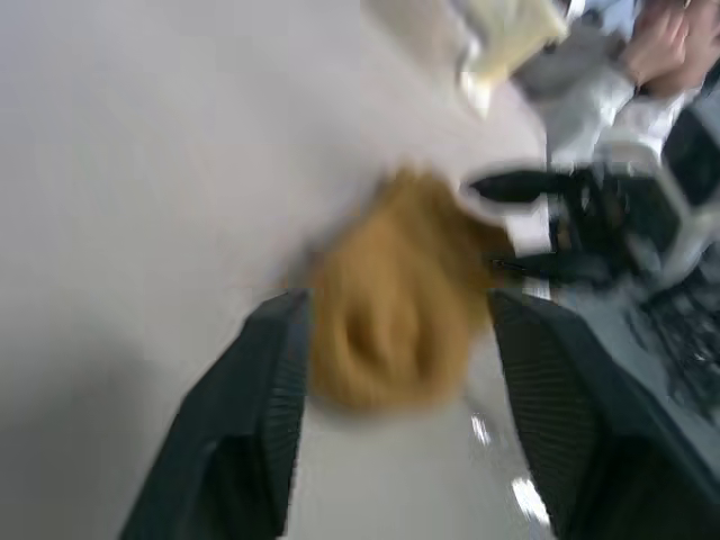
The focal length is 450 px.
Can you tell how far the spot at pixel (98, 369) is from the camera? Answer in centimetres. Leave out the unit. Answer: 10.5
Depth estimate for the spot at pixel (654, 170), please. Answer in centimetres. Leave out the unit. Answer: 22.9
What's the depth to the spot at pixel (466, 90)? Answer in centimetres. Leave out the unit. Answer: 43.6
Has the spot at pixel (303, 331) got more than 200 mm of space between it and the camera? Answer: No
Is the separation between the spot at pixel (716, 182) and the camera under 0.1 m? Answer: No
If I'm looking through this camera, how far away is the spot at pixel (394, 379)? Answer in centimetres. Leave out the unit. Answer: 16.2
